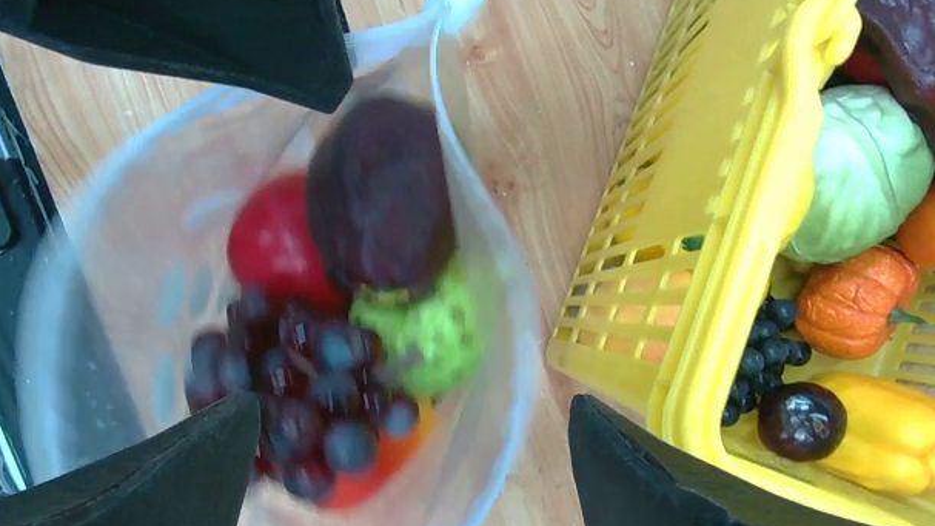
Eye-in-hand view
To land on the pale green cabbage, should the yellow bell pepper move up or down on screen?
up
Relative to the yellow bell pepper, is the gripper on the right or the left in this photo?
left
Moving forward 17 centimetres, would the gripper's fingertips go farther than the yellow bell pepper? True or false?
true
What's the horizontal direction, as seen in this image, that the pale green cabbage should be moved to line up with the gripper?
left
